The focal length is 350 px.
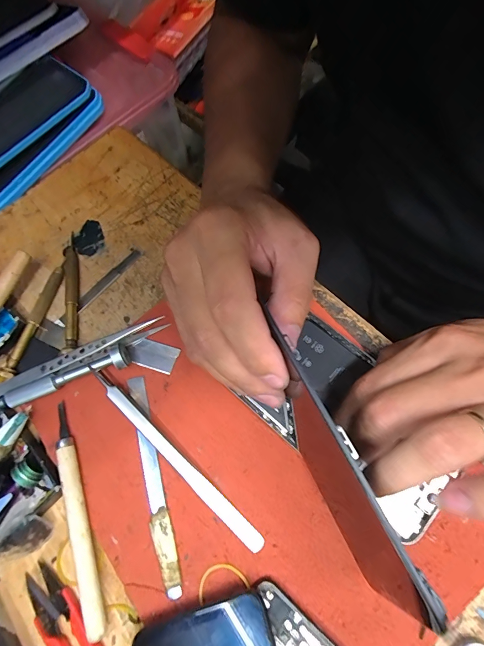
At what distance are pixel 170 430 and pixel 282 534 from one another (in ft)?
0.300

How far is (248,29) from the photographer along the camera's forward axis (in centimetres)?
30.3

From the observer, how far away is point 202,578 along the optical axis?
201mm

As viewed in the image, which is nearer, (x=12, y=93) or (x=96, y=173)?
(x=96, y=173)

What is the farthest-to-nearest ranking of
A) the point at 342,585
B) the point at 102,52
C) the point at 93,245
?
the point at 102,52 > the point at 93,245 > the point at 342,585

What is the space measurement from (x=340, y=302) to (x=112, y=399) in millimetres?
170

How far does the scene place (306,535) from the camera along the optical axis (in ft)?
0.672

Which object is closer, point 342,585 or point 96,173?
point 342,585

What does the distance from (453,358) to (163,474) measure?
17.6cm

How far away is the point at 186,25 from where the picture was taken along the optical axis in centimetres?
44.4

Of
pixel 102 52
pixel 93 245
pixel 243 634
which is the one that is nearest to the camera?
pixel 243 634

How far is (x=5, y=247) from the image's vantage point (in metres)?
0.293

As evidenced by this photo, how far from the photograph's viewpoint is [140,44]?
42.8cm

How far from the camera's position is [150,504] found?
0.215m

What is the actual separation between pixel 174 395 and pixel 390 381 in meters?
0.136

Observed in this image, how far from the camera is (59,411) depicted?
0.777ft

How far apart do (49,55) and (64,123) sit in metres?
0.095

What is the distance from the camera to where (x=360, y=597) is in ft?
0.632

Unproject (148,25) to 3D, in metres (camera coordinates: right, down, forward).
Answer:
(-0.117, -0.370, 0.441)

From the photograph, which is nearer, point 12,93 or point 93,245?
point 93,245

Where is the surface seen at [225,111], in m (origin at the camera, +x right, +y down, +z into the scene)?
(-0.014, -0.175, 0.294)

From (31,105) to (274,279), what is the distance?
1.169ft

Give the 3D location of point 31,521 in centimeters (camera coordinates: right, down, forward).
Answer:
(-12.5, 11.8, 21.0)
